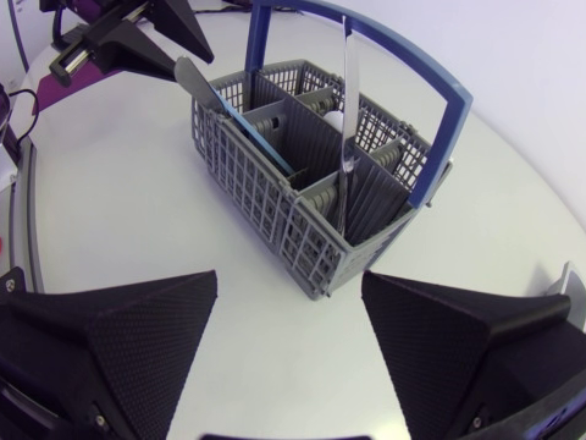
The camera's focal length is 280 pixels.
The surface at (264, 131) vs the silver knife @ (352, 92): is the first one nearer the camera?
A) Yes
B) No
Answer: B) No
